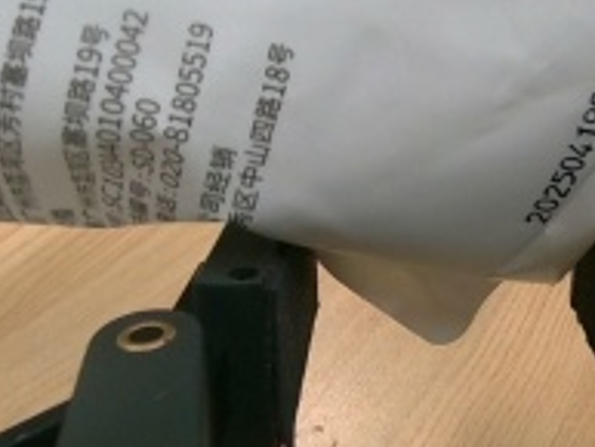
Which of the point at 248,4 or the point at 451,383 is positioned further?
the point at 451,383

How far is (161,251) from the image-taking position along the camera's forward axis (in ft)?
0.796

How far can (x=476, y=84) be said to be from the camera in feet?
0.201

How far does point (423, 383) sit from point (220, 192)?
0.465ft

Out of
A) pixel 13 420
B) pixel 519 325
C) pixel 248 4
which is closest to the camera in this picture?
pixel 248 4

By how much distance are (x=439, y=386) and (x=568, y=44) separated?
145mm

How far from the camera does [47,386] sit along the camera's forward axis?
0.644 feet

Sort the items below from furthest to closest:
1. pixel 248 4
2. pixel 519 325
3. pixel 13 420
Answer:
1. pixel 519 325
2. pixel 13 420
3. pixel 248 4

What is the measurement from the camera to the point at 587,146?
0.065 metres

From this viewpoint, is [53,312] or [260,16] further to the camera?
[53,312]

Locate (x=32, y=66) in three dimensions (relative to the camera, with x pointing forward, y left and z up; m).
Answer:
(0.072, 0.027, 0.016)

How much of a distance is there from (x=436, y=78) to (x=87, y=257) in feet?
0.654

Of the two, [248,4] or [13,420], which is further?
[13,420]

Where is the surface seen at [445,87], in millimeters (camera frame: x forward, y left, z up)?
(61, -14, 13)

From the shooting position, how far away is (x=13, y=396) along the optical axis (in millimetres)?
194

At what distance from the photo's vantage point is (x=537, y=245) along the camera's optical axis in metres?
0.073

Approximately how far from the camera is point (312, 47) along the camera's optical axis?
0.197ft

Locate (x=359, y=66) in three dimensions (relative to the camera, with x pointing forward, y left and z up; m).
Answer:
(0.061, -0.006, 0.014)

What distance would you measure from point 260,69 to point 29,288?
0.624ft

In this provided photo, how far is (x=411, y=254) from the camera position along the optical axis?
2.85 inches

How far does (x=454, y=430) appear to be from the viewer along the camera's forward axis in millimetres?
179
